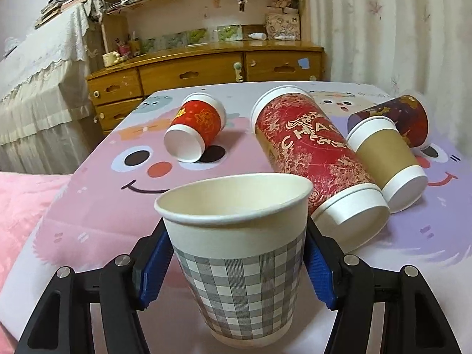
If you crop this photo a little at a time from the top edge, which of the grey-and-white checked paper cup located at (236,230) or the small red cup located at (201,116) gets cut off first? the small red cup
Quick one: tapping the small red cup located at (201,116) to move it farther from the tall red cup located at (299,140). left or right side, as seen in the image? right
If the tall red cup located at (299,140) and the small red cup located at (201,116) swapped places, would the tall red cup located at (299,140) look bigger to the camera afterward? no
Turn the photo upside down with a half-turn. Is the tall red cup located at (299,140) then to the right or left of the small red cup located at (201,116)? left
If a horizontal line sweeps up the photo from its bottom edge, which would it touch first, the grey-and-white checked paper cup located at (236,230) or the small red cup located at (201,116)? the grey-and-white checked paper cup
